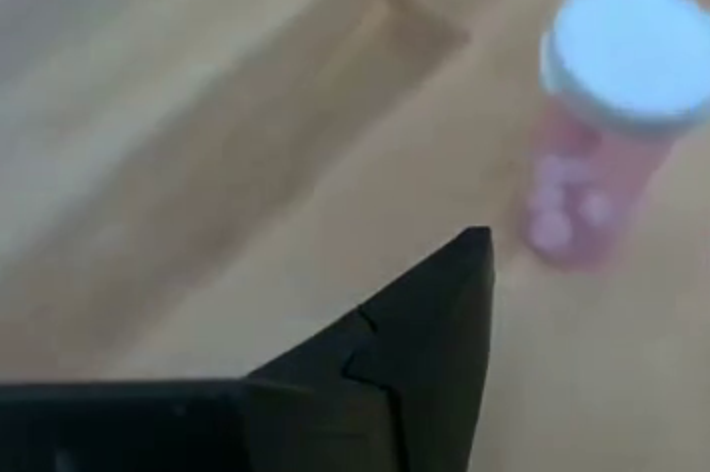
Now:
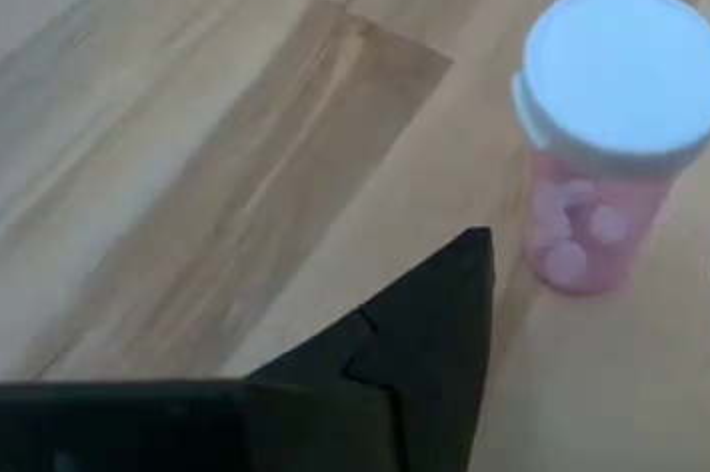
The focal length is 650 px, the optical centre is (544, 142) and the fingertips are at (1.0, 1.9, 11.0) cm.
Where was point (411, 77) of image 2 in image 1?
[429, 45]
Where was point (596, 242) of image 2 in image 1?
[586, 222]
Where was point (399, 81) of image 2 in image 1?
[417, 47]
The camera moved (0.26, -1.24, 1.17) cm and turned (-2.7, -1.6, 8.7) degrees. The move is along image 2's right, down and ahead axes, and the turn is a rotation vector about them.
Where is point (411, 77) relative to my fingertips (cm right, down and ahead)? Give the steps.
In image 1: (429, 45)
Lens distortion: small
Without the rotation = (429, 45) rotated by (2.7, 1.6, -8.7) degrees = (431, 31)
Disparity in y = 31 − 77 = -46 px
Pixels from centre = 31 − 142 = -111 px
Depth = (focal length × move down − pixels from centre × move ahead) / disparity = (650 × (-1.24) − (-111) × 1.17) / (-46) = (-806 − (-129.87)) / (-46) = -676.13 / (-46) = 14.7 cm
Right of the camera = (x − centre x) × depth / focal length = (411 − 544) × 14.7 / 650 = -3.0 cm
Down from the camera = (y − centre y) × depth / focal length = (77 − 142) × 14.7 / 650 = -1.5 cm
Offset = (right, down, depth) − fingertips = (-3.0, -1.5, 14.7) − (1.0, 1.9, 11.0) = (-4.0, -3.4, 3.7) cm
If I closed now, would that point be between the fingertips? no
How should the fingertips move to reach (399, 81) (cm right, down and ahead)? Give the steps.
In image 1: (417, 47)
Lens distortion: small
Without the rotation = (417, 47) rotated by (2.7, 1.6, -8.7) degrees = (420, 35)
Disparity in y = 35 − 81 = -46 px
Pixels from centre = 35 − 142 = -107 px
Depth = (focal length × move down − pixels from centre × move ahead) / disparity = (650 × (-1.24) − (-107) × 1.17) / (-46) = (-806 − (-125.19)) / (-46) = -680.81 / (-46) = 14.8 cm
Right of the camera = (x − centre x) × depth / focal length = (399 − 544) × 14.8 / 650 = -3.3 cm
Down from the camera = (y − centre y) × depth / focal length = (81 − 142) × 14.8 / 650 = -1.4 cm
Offset = (right, down, depth) − fingertips = (-3.3, -1.4, 14.8) − (1.0, 1.9, 11.0) = (-4.3, -3.3, 3.8) cm
If I closed now, would that point be between the fingertips? no
